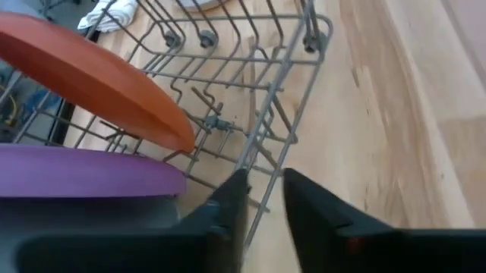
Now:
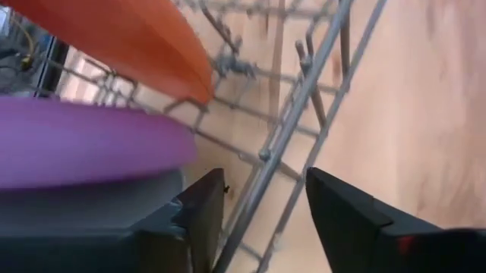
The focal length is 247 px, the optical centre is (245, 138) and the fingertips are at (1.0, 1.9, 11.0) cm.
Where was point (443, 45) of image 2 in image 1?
[365, 93]
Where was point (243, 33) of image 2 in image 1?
[223, 99]
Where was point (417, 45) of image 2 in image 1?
[349, 94]
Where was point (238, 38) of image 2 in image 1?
[220, 104]
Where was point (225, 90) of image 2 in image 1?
[210, 143]
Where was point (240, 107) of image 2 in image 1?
[222, 156]
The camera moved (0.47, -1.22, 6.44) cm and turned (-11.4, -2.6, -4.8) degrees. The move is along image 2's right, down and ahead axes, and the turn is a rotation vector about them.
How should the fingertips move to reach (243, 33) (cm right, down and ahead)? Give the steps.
In image 1: (223, 99)
Lens distortion: small
With the camera's turn undone = (223, 99) rotated by (11.4, 2.6, 4.8) degrees = (239, 45)
Parallax in y = 45 - 33 = 12 px
Pixels from centre = 45 - 138 = -93 px
Depth = (focal length × move down - pixels from centre × move ahead) / parallax = (247 × (-1.22) - (-93) × 6.44) / 12 = (-301.34 - (-598.92)) / 12 = 297.58 / 12 = 24.8 cm
Right of the camera = (x - centre x) × depth / focal length = (243 - 245) × 24.8 / 247 = -0.2 cm
Down from the camera = (y - centre y) × depth / focal length = (33 - 138) × 24.8 / 247 = -10.5 cm
Offset = (right, down, depth) - fingertips = (-0.2, -10.5, 24.8) - (1.0, 1.9, 11.0) = (-1.2, -12.4, 13.8) cm
Between the fingers? no
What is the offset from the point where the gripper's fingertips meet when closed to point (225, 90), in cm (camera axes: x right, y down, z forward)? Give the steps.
In image 1: (210, 143)
Lens distortion: small
With the camera's turn undone = (210, 143) rotated by (11.4, 2.6, 4.8) degrees = (223, 91)
Parallax in x = 223 - 225 = -2 px, too small to triangulate
Depth by eye ≈ 23.7 cm
Right of the camera = (x - centre x) × depth / focal length = (225 - 245) × 23.7 / 247 = -1.9 cm
Down from the camera = (y - centre y) × depth / focal length = (90 - 138) × 23.7 / 247 = -4.6 cm
Offset = (right, down, depth) - fingertips = (-1.9, -4.6, 23.7) - (1.0, 1.9, 11.0) = (-2.9, -6.5, 12.7) cm
Between the fingers? no
